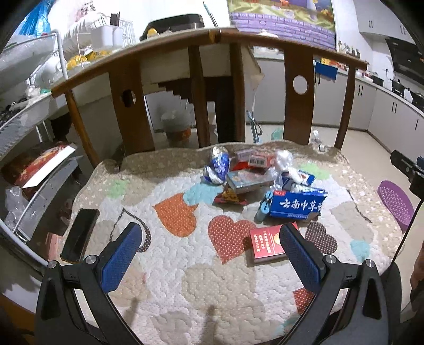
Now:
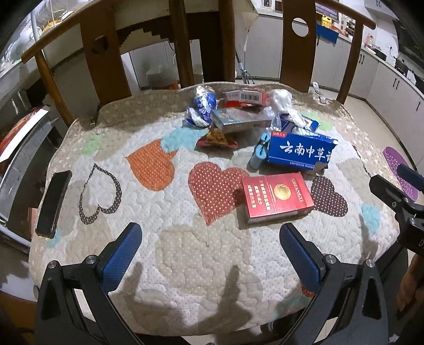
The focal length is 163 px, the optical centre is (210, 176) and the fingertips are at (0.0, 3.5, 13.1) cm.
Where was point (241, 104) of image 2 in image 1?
[250, 166]
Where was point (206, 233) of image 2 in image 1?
[222, 270]
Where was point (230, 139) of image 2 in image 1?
[241, 198]
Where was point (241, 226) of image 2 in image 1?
[248, 264]
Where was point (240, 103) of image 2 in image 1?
[249, 166]
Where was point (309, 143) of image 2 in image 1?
[303, 198]
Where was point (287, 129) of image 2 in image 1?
[287, 185]
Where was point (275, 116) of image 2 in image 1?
[277, 175]
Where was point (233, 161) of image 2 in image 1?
[243, 214]
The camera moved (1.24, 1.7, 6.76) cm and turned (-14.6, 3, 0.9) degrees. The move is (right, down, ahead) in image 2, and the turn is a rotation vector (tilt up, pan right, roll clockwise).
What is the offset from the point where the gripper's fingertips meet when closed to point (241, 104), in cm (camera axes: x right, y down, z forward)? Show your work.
Same point in image 1: (250, 166)
Lens distortion: too large to triangulate
Depth by eye: about 29.0 cm
Right of the camera: about 6.0 cm
Down from the camera: about -13.9 cm
From the fingertips = (right, down, depth) - fingertips = (6.0, -13.9, 29.0) - (0.0, 3.5, 13.1) = (6.0, -17.4, 15.9) cm
Between the fingers? no
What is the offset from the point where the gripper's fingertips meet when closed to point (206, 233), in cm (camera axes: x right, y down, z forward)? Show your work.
Same point in image 1: (222, 270)
Lens distortion: too large to triangulate
Depth by eye: about 18.6 cm
Right of the camera: about -0.5 cm
Down from the camera: about 6.8 cm
From the fingertips = (right, down, depth) - fingertips = (-0.5, 6.8, 18.6) - (0.0, 3.5, 13.1) = (-0.5, 3.3, 5.5) cm
Between the fingers? no
